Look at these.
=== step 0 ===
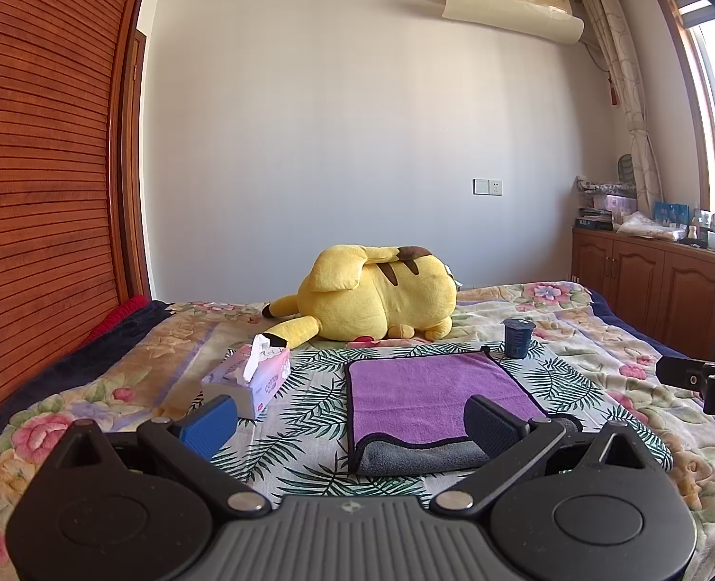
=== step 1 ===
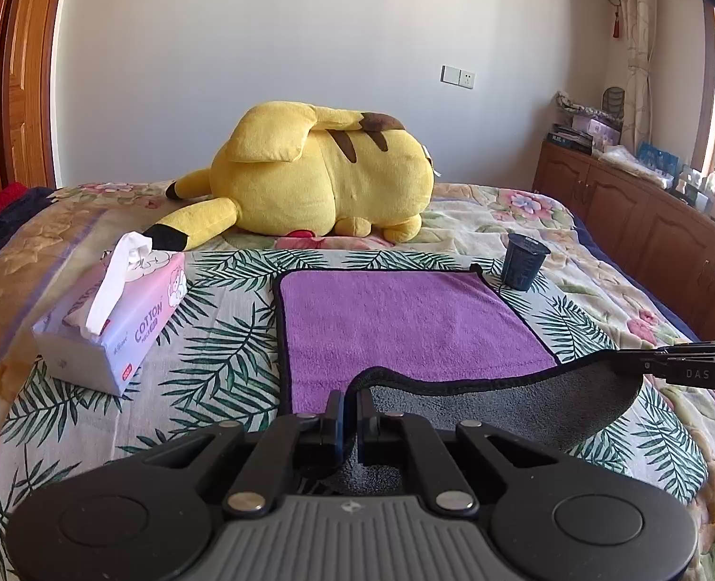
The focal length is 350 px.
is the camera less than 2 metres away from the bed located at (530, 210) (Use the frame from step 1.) yes
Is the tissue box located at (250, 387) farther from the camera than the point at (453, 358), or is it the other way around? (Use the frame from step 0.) point at (453, 358)
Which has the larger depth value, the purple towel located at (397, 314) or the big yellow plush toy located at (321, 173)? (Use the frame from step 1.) big yellow plush toy
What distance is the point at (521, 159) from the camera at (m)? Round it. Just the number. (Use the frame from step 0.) 1.7
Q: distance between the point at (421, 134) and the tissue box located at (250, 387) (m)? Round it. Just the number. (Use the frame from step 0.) 1.6
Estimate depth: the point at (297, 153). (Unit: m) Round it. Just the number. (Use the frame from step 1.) 0.5
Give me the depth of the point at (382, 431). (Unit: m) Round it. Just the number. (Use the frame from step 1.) 0.1
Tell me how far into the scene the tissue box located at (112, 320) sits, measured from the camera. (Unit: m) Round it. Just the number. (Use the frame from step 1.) 0.2
